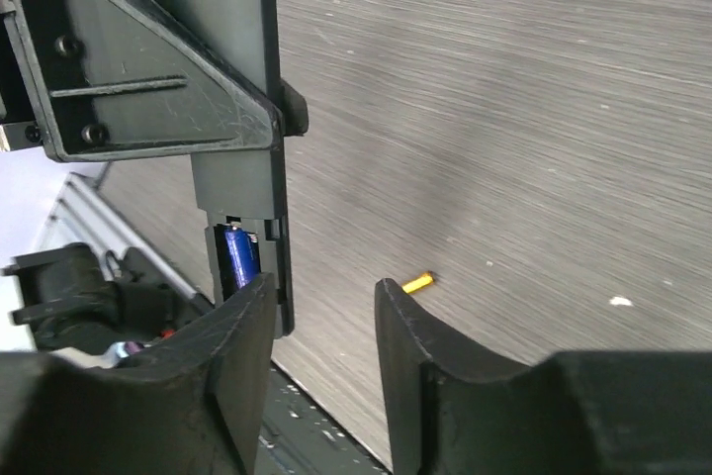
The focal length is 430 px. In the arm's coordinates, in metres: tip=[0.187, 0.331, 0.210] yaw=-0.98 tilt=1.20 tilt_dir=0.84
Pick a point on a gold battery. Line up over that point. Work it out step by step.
Gold battery: pixel (417, 283)
Going straight down, the gripper lands at: (470, 318)
Gap right in the picture ~ -0.035 m
Gap up in the picture ~ 0.027 m
Picture right, in the arm's axes = (cos(yaw), sin(yaw)) = (cos(-0.98), sin(-0.98)) = (0.557, -0.830)
Picture up, in the arm's axes = (-sin(yaw), cos(yaw)) = (0.830, 0.557)
Move = gap right * picture right + gap up * picture up = -0.035 * (0.557, -0.830) + 0.027 * (0.830, 0.557) = (0.003, 0.044) m
Target = tip + move = (0.187, 0.331) + (0.003, 0.044) = (0.190, 0.375) m
Distance to move = sqrt(0.003**2 + 0.044**2) = 0.044 m
Lined up before the move (within 0.02 m)? 0.044 >= 0.02, so no
